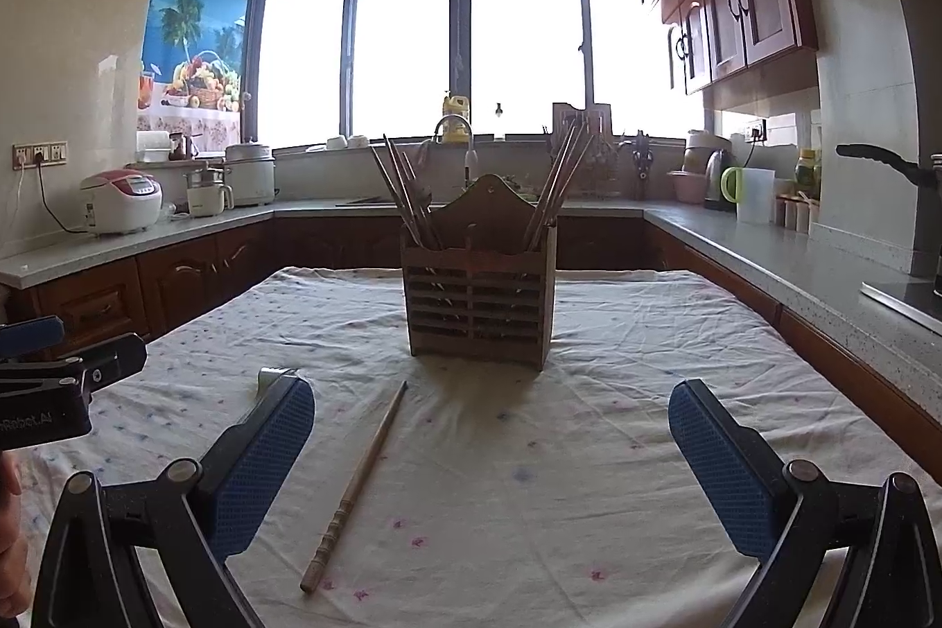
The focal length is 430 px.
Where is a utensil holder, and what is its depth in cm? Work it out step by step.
Position in the image: (473, 304)
Edge pixels: (405, 298), (553, 298)
Span in the image = 553 − 405 = 148 px
Actual span ≈ 14.9 cm
Depth = focal length × actual span / span in the image = 430 × 14.9 / 148 = 43.3 cm
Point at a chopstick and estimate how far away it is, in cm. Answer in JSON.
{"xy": [315, 570], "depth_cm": 16.5}
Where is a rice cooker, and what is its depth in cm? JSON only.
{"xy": [250, 166], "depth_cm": 178.0}
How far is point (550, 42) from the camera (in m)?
2.025
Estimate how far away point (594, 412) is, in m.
0.326
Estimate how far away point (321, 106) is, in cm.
224.3
